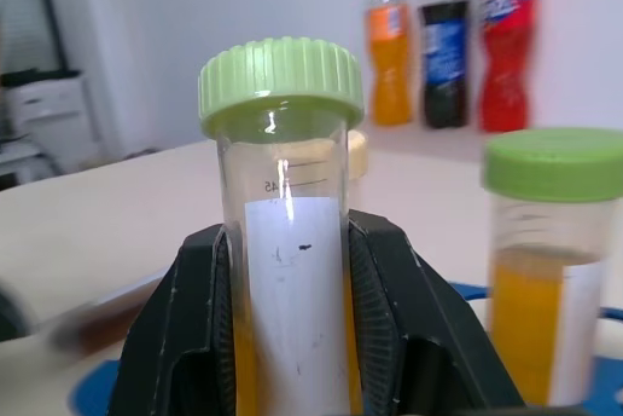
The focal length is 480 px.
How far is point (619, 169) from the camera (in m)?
0.112
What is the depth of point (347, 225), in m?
0.092
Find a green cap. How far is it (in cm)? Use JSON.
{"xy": [285, 68], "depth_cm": 8.0}
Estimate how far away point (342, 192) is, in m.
0.091
